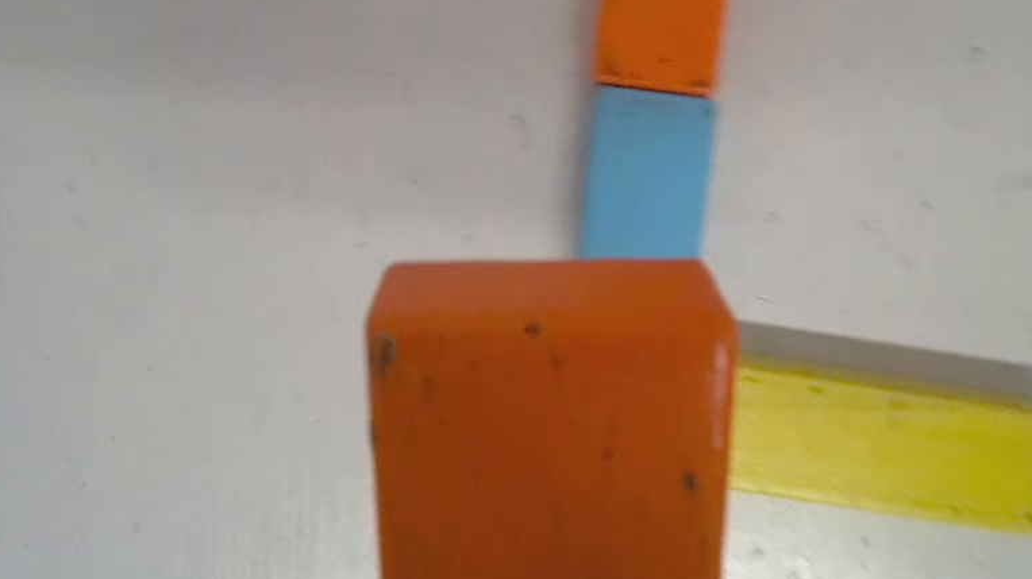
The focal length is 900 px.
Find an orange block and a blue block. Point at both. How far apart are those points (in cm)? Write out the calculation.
Orange block: at (547, 373), depth ≈ 6.6 cm
Blue block: at (655, 130), depth ≈ 20.8 cm
Offset across the image ≈ 4.2 cm
Depth offset = 20.8 − 6.6 = 14.2 cm
Total distance = √(offset across the image² + depth offset²) = √(4.2² + 14.2²) = 14.8 cm
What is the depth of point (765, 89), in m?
0.220
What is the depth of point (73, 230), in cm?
22.8
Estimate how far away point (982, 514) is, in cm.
21.7
